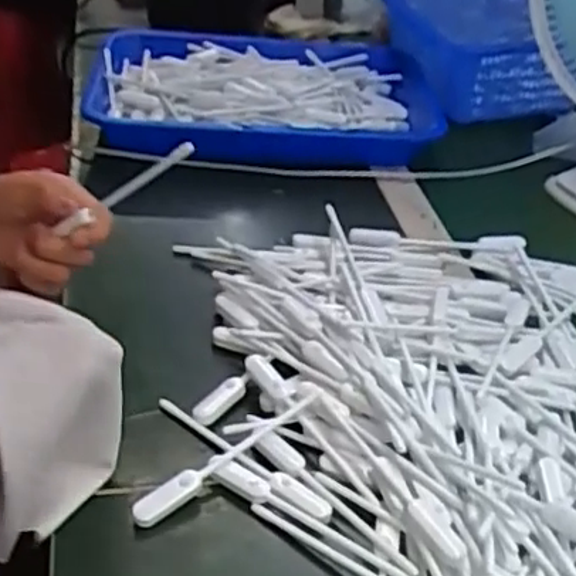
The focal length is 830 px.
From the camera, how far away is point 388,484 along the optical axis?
0.483m

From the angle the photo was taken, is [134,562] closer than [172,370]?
Yes

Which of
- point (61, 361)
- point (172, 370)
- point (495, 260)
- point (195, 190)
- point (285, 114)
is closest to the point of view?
point (61, 361)

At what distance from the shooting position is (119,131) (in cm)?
85.9

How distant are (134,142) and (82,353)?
0.450 metres

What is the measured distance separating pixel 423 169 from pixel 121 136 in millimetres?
307

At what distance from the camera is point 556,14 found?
2.611ft

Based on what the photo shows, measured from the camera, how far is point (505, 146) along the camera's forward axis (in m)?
0.865

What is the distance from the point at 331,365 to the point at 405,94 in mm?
573

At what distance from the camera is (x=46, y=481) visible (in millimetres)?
480

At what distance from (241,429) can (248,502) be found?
57 millimetres

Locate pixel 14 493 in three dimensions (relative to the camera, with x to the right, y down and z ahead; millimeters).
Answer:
(-157, 118, 472)

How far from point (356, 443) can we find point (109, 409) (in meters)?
0.157

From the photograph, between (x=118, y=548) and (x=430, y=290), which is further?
(x=430, y=290)

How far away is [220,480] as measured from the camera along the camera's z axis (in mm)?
490

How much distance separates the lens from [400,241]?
28.86 inches

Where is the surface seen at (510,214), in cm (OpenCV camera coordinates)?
(23.1, -7.6, 86.4)

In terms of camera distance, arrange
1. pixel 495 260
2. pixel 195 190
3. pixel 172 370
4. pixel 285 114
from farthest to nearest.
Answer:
pixel 285 114, pixel 195 190, pixel 495 260, pixel 172 370

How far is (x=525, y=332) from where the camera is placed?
60.9cm

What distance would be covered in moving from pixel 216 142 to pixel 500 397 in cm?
43.1

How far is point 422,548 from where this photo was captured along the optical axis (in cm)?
44.0

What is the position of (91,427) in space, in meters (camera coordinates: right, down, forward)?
(-0.110, 0.078, 0.461)

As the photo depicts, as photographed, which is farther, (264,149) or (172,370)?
(264,149)
